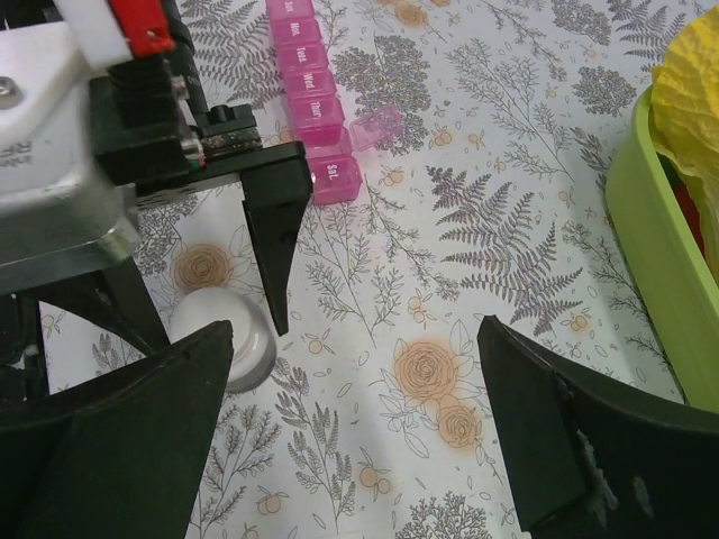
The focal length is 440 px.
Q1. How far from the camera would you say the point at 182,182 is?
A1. 0.138 m.

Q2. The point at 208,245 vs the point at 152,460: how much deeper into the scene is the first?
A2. 0.226 m.

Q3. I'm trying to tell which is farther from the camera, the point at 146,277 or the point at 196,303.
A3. The point at 146,277.

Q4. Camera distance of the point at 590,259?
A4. 0.342 m.

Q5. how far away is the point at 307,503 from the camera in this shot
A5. 0.267 m.

